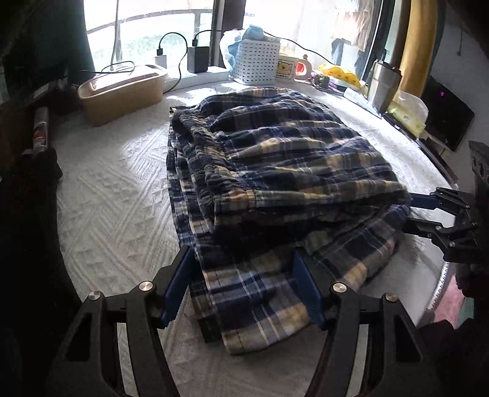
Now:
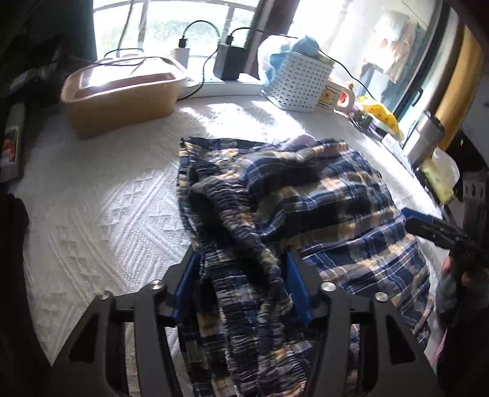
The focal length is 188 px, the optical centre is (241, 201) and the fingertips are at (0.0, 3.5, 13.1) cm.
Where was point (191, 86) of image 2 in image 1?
[172, 80]
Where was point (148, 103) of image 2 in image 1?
[143, 95]
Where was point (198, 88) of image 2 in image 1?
[177, 81]
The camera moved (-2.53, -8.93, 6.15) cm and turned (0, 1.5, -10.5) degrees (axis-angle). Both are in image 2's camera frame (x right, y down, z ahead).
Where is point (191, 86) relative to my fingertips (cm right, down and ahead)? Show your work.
Same point in image 1: (172, 80)
Lens distortion: too large to triangulate
Depth ≈ 24.3 cm
Right of the camera ≈ -7.7 cm
Down from the camera ≈ -17.6 cm
Offset = (right, down, depth) - fingertips = (-7.7, -17.6, 24.3) - (0.0, 3.5, 13.1) = (-7.7, -21.1, 11.2) cm
Would closing now pinch that exact spot? no
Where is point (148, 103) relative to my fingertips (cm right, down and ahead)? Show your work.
Same point in image 1: (143, 95)
Lens distortion: too large to triangulate
Depth ≈ 17.9 cm
Right of the camera ≈ -10.8 cm
Down from the camera ≈ -11.4 cm
Offset = (right, down, depth) - fingertips = (-10.8, -11.4, 17.9) - (0.0, 3.5, 13.1) = (-10.8, -14.9, 4.8) cm
Would closing now pinch that exact spot? no
